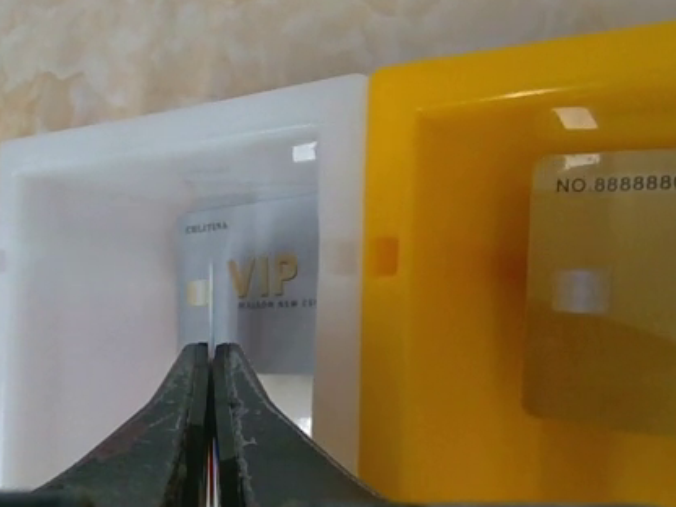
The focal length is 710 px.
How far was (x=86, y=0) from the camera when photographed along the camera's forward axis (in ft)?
0.977

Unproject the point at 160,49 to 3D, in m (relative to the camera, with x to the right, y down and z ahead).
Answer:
(-0.071, -0.081, 0.273)

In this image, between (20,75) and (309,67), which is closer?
(309,67)

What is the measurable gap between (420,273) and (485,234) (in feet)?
0.094

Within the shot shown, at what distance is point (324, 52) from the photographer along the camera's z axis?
233 mm

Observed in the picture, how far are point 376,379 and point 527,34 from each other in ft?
0.383

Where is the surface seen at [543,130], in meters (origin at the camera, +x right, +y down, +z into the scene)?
(0.037, -0.022, 0.135)

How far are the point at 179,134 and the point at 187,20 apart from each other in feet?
0.414

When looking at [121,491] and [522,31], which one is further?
[522,31]

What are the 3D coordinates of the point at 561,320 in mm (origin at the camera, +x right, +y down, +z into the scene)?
(44, 14, 150)

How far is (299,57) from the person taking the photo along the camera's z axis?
238 millimetres

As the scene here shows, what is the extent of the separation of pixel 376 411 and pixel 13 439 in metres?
0.117

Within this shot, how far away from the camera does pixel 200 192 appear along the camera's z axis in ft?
0.705

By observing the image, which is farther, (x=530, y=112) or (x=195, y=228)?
(x=195, y=228)

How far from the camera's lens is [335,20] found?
0.760 ft

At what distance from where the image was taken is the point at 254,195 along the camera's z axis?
0.219 m

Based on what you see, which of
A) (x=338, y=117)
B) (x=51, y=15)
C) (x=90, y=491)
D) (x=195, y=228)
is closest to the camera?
(x=90, y=491)

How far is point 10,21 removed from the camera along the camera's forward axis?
12.90 inches

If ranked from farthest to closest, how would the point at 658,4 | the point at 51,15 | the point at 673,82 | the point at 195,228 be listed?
the point at 51,15, the point at 195,228, the point at 658,4, the point at 673,82

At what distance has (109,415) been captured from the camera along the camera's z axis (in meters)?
0.217

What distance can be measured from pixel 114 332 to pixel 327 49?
115 mm

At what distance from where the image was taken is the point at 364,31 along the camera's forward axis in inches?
8.88

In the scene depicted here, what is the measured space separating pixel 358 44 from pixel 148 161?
9.0 cm
